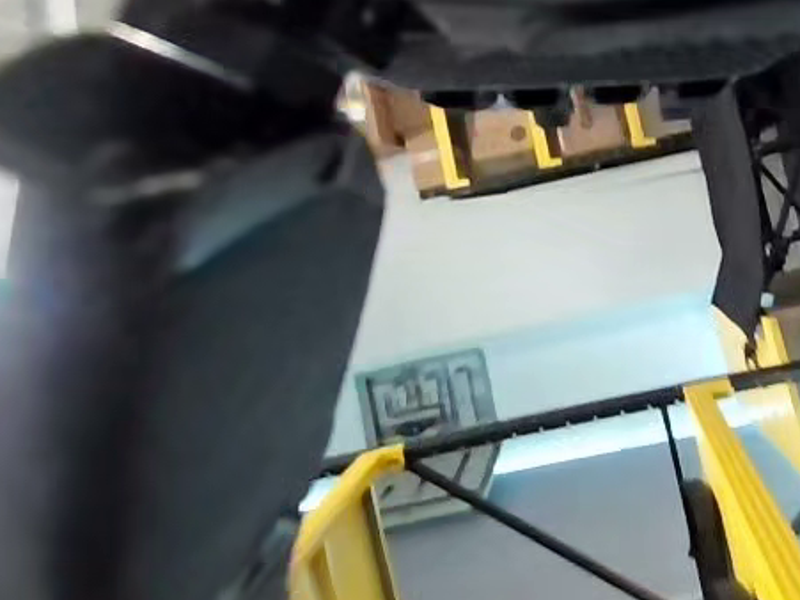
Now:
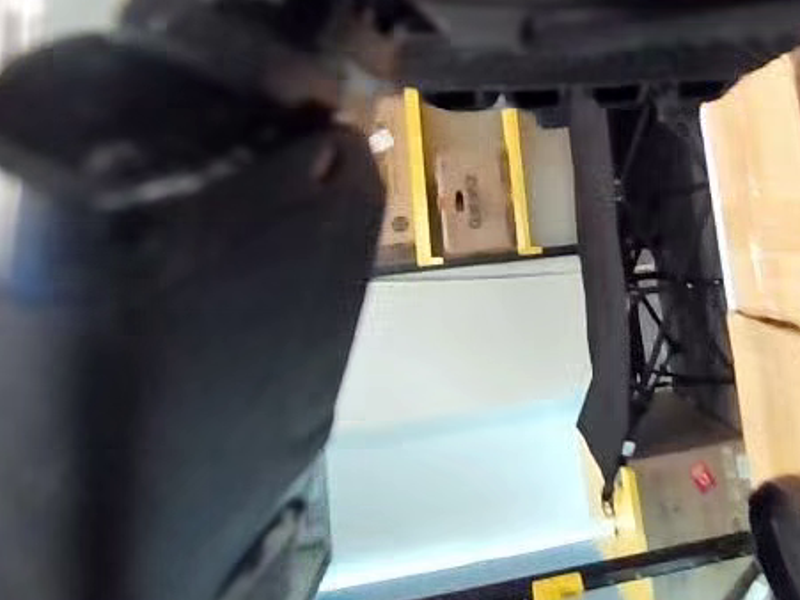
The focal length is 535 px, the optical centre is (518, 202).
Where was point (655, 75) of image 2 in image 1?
on the gripper
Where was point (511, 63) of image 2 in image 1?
on the gripper
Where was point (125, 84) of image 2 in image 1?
on the gripper
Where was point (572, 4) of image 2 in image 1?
on the gripper
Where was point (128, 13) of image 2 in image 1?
on the gripper
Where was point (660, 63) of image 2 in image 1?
on the gripper
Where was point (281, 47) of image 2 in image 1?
on the gripper
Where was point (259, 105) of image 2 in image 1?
on the gripper
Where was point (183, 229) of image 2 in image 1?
on the gripper
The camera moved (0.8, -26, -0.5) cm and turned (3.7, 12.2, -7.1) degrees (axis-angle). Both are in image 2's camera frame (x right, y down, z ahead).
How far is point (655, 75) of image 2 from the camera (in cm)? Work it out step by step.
In image 1: it moves with the camera, so can't triangulate
Depth ≈ 7.4 cm
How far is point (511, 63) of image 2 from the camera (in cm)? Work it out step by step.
In image 1: it moves with the camera, so can't triangulate
Depth ≈ 7.1 cm
